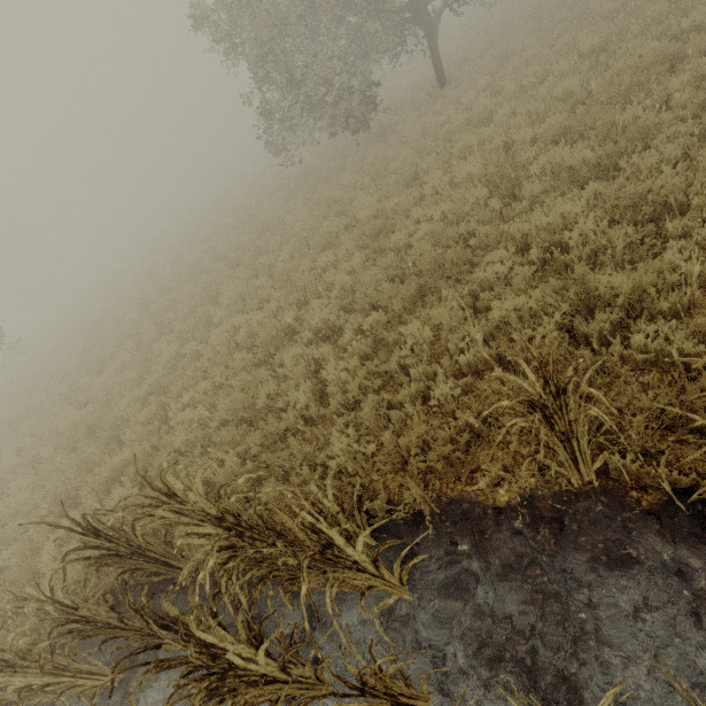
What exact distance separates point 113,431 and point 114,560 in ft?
17.5

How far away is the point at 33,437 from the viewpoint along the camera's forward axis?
11231 millimetres

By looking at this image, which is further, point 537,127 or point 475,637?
point 537,127

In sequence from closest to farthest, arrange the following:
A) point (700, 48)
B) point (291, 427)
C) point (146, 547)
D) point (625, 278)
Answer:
point (625, 278)
point (146, 547)
point (291, 427)
point (700, 48)

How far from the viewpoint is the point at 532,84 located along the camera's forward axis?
10759 mm

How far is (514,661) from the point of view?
2.79 metres

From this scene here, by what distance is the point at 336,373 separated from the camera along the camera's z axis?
538 cm

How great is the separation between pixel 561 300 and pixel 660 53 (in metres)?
6.88

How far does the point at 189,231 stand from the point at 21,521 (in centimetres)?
2400

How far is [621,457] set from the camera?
10.7ft

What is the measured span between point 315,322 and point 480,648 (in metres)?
5.37

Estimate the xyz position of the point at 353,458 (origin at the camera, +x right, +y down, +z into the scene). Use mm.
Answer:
(4, 1281, 4480)

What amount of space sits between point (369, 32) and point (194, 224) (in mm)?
19203

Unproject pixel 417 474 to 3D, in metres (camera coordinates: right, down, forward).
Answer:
(0.73, 1.38, 4.18)

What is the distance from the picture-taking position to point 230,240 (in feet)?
54.2

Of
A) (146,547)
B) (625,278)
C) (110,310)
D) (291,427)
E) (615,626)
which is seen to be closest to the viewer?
(615,626)

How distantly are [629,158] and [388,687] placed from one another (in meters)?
6.90

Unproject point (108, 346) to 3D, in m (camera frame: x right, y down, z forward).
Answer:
(-10.06, -0.30, 15.25)

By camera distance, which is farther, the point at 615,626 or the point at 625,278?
the point at 625,278

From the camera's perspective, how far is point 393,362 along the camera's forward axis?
524 centimetres

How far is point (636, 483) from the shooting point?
307 cm

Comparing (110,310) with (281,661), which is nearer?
(281,661)

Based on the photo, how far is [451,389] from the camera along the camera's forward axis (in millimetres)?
4432
